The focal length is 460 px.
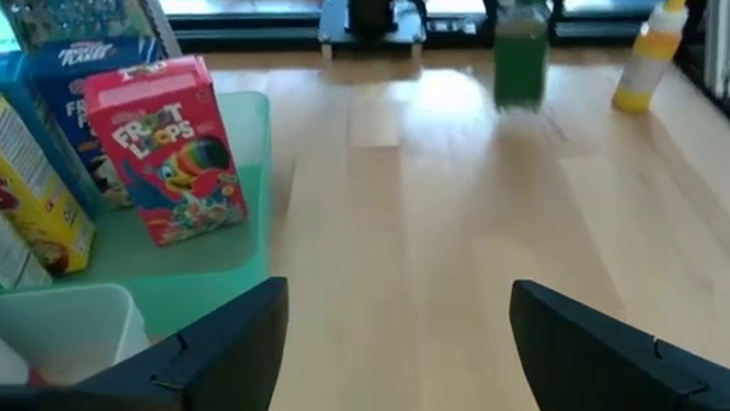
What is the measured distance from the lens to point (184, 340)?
0.234 ft

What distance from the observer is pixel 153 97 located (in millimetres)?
268

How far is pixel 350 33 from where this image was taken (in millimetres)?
553

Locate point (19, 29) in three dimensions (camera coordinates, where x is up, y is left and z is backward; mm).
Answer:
(155, 303, -396)

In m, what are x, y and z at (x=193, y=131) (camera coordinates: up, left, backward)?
(0.048, 0.110, -0.294)

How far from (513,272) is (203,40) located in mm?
464

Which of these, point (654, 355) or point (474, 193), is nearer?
point (654, 355)

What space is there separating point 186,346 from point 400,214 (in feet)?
1.007

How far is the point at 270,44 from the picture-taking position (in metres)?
0.573

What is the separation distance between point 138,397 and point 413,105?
0.455 m

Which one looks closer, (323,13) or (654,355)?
(654,355)

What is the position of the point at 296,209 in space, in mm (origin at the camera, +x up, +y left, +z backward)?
(-3, 56, -375)

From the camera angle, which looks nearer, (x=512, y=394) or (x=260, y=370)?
(x=260, y=370)

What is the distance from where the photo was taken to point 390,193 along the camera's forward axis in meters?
0.389

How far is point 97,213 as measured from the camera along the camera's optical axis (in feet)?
1.194

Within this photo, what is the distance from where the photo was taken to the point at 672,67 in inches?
21.33

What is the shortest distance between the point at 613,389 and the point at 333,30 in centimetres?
54.9

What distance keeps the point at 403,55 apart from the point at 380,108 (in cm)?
11.8

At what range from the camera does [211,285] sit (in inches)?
9.91

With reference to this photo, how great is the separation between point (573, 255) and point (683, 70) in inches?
13.84

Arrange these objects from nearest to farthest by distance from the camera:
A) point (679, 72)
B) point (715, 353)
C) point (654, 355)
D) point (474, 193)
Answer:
point (654, 355) < point (715, 353) < point (474, 193) < point (679, 72)

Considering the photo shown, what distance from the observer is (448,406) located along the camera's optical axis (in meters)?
0.260

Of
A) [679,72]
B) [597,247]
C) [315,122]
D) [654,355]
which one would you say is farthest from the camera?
[679,72]
